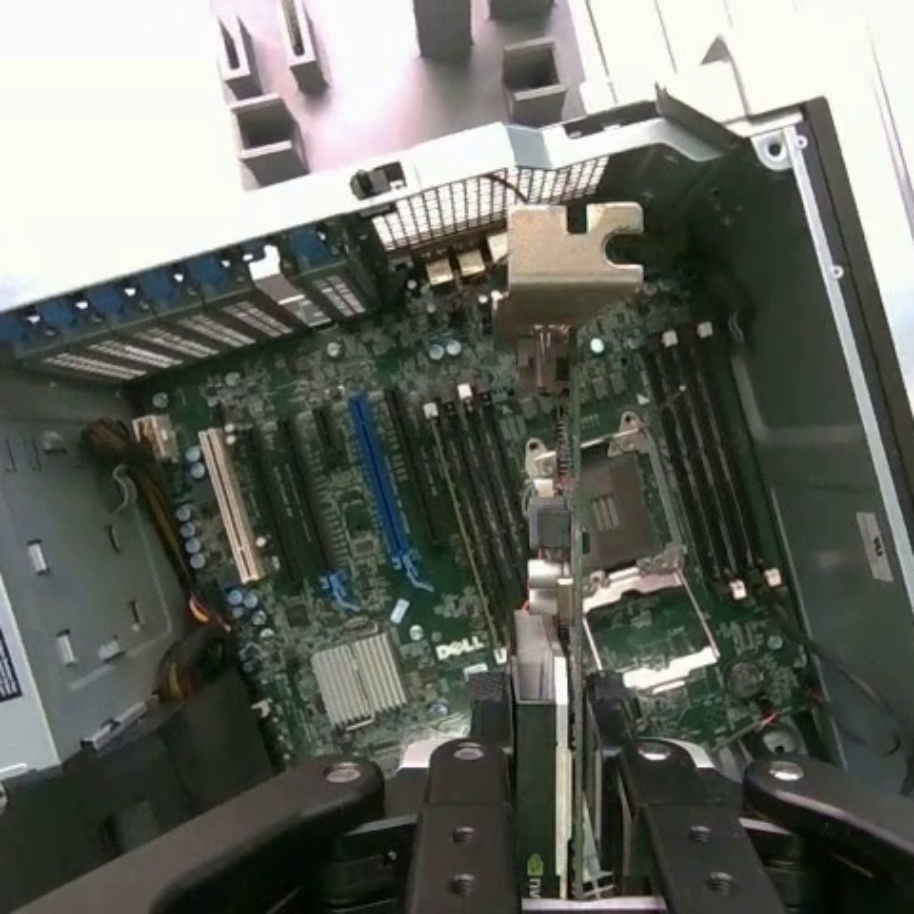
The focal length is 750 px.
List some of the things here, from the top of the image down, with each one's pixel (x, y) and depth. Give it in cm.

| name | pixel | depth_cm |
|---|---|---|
| green motherboard | [351, 497] | 42.0 |
| silver heatsink | [360, 680] | 41.6 |

